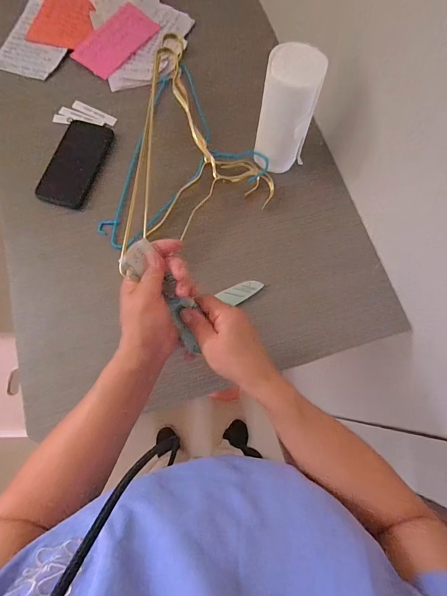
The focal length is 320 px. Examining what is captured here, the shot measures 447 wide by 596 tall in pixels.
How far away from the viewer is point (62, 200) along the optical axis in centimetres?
50.2

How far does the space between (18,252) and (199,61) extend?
0.499m

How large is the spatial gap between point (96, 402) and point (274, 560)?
0.202 metres

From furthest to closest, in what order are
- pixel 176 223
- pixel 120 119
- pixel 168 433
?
1. pixel 168 433
2. pixel 120 119
3. pixel 176 223

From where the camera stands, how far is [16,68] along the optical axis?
0.566 metres

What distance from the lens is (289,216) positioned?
50.7cm

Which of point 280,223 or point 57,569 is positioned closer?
point 57,569

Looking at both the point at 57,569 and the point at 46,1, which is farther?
the point at 46,1

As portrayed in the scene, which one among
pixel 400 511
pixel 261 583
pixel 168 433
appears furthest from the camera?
pixel 168 433

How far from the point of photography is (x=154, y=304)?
0.316 meters

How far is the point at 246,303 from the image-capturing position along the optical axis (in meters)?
0.463

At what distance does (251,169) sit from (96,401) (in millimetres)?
398

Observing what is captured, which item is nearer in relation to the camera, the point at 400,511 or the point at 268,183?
the point at 400,511

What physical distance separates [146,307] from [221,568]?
8.23 inches

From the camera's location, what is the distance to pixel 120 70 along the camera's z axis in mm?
574

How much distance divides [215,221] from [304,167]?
18.3cm

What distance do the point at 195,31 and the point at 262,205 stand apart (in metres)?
0.406

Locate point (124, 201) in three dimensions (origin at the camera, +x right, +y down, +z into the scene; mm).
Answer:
(-158, -154, 506)

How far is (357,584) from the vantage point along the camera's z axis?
18.9cm

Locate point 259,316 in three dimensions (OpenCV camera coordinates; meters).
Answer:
(0.052, 0.027, 0.458)

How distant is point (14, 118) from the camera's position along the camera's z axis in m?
0.533

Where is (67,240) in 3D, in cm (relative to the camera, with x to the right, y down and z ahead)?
(-23.9, -8.8, 48.7)

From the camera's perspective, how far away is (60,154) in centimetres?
51.7
